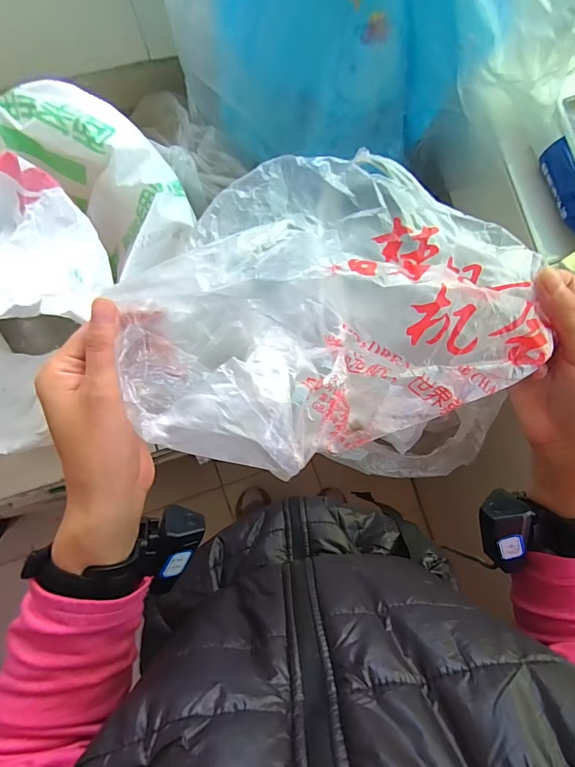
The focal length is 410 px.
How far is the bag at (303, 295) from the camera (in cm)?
23.6
